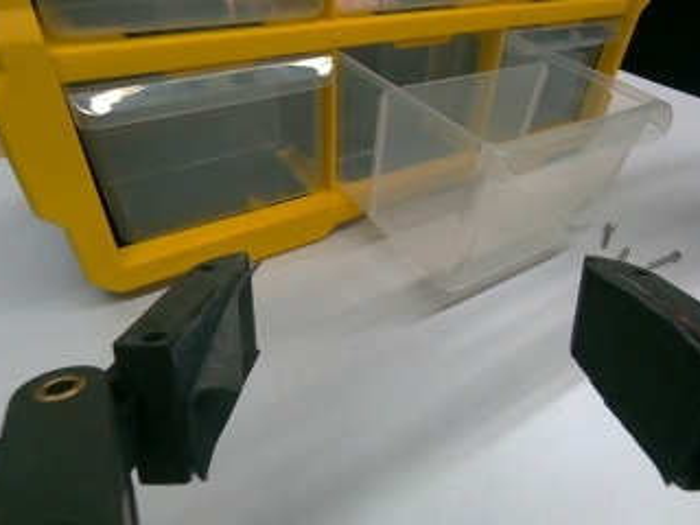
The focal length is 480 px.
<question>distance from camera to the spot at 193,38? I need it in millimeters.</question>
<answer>198 mm.</answer>
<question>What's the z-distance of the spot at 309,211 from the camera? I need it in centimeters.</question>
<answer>27.4 cm.</answer>
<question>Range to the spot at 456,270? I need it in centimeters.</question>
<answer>21.9 cm.</answer>
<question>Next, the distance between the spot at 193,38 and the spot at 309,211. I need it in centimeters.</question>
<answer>10.7 cm.</answer>
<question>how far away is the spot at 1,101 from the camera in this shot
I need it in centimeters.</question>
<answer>16.9 cm.</answer>
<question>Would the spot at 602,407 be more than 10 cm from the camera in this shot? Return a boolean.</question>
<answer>True</answer>
